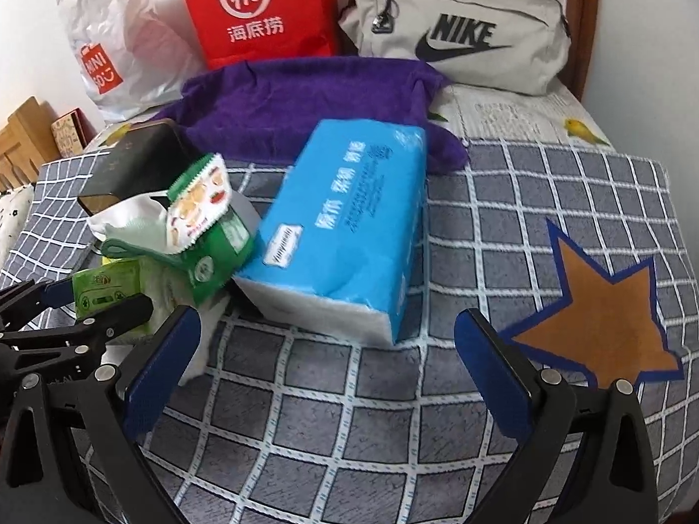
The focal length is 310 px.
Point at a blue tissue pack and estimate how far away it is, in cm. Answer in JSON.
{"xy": [330, 263], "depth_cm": 15.2}
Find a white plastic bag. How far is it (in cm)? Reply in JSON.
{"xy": [134, 61], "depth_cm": 38.0}
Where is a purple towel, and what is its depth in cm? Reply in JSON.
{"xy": [260, 111], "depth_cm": 37.8}
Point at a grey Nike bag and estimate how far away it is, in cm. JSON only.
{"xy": [484, 34], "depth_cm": 31.7}
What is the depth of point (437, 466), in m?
0.107
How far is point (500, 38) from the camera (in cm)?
31.3
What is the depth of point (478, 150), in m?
0.265
